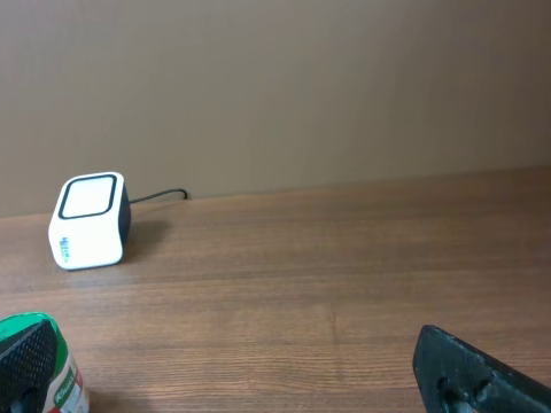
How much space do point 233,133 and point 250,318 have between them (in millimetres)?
325

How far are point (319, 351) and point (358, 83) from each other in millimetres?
408

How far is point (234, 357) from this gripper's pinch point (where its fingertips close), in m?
0.25

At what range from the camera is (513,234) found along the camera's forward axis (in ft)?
1.59

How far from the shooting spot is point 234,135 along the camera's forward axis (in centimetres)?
59.8

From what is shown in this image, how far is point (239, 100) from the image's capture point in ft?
1.88

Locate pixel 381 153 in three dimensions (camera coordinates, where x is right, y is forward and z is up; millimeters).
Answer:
(172, 632, 88)

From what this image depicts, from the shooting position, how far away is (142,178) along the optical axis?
61.8 centimetres

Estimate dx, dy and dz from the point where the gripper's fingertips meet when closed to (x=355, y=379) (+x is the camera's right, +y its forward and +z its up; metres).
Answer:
(0.073, 0.210, -0.103)

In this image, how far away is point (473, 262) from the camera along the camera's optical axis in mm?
438

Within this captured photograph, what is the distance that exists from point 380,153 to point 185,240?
1.138ft

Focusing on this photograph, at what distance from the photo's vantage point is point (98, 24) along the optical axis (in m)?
0.51

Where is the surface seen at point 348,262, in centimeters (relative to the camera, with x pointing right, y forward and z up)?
(8.4, 45.0, -6.6)

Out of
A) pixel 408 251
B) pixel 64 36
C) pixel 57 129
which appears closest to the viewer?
pixel 408 251

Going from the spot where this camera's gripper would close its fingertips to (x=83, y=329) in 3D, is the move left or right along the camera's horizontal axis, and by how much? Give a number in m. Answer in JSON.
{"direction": "left", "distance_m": 0.187}

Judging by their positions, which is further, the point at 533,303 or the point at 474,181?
the point at 474,181

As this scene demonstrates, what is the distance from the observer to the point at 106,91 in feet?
1.80

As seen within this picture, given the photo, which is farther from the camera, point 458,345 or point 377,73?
point 377,73

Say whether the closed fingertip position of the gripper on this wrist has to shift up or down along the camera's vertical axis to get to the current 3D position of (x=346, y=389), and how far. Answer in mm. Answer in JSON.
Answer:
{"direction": "down", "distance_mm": 108}

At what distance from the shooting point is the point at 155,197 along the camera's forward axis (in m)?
0.64

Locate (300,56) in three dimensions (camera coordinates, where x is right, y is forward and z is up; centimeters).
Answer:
(3.5, 55.2, 22.0)

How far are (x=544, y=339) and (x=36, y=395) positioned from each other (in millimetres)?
386

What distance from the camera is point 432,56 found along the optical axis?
1.867 ft

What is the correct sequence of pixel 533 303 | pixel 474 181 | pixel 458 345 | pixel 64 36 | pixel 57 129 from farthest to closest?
pixel 474 181, pixel 57 129, pixel 64 36, pixel 533 303, pixel 458 345

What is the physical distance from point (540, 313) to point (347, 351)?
183 mm

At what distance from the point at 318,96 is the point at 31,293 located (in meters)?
0.48

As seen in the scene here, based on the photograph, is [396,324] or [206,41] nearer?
[396,324]
